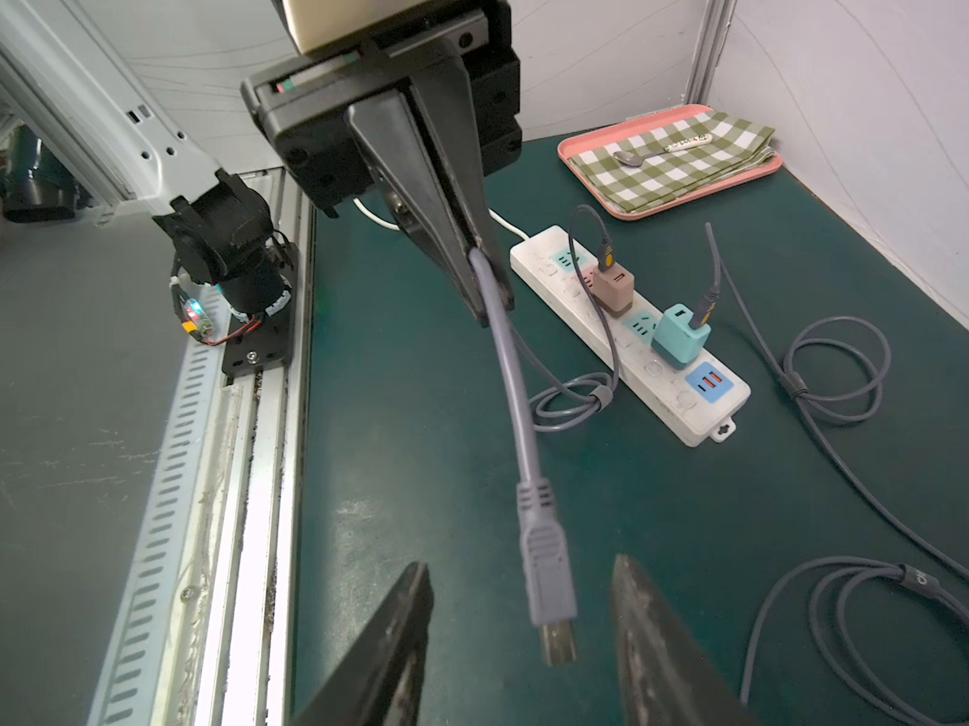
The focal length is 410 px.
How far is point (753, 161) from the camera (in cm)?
66.5
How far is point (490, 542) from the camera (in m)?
0.347
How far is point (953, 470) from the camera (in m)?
0.382
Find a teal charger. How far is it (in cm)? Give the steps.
Pixel: (676, 341)
Edges: (660, 320), (699, 352)
Span in pixels = sqrt((699 - 660)^2 + (352 - 320)^2) = 50 px
Real span: about 4.5 cm
Distance from the camera = focal length * real span / span in pixels = 410 * 4.5 / 50 = 36.9 cm
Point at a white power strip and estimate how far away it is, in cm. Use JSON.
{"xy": [692, 397], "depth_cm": 39.2}
